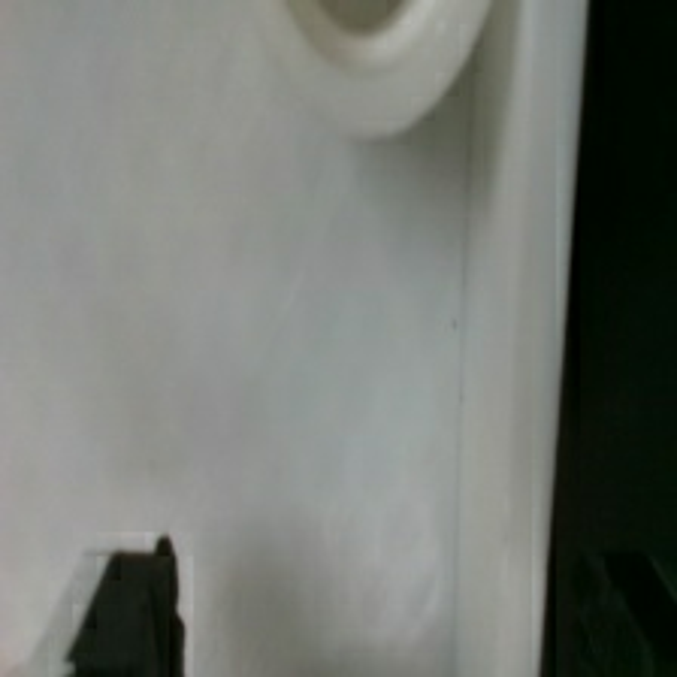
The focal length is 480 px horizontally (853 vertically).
In this picture, how far from the camera is the surface at 158,237, in mm? Number only.
94

For this image, determine the depth of the surface at 131,231. (Unit: mm) Number only.
94

Find the distance between the surface at 122,436 and the camera. (Unit: mm) Number only.
103

Along the viewing direction, how far away is the surface at 101,234, in mm? Number only.
94

I want to know how far the surface at 321,427 is from the camera. (Unit: mm) Number only.
102

how far between the surface at 321,427 and the surface at 122,436
(Unit: mm) Number only.
43

From the surface at 101,234, how far is the surface at 231,551, in mm? Number only.
47

